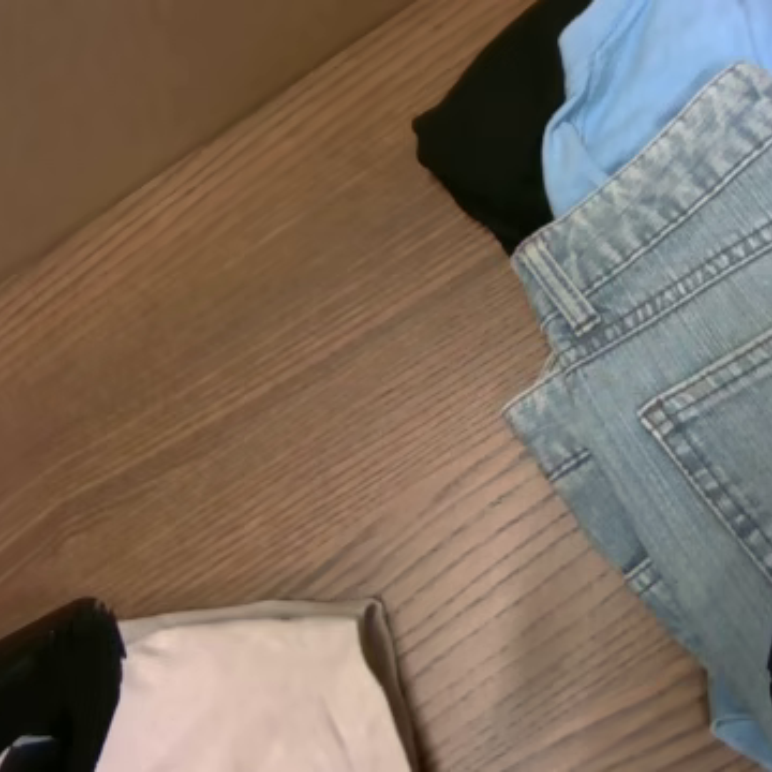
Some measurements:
Prompt: In the end effector's frame, what displacement reaches the black garment at x=481, y=129? Answer in centimeters.
Response: 1.6 cm to the right, 4.3 cm up and 29.1 cm forward in the gripper frame.

Prompt: Does the sky-blue garment at x=648, y=50 lie left or right of the jaws?
Response: For the sky-blue garment at x=648, y=50, it's right.

Prompt: up or down in the picture so the gripper points at the sky-blue garment at x=648, y=50
Response: Up from the camera's view.

Prompt: How far in front of the tool tip does the sky-blue garment at x=648, y=50 sit along the gripper's axis, ignoring sideways offset? Answer in centimeters.
Response: 27.7 cm ahead.

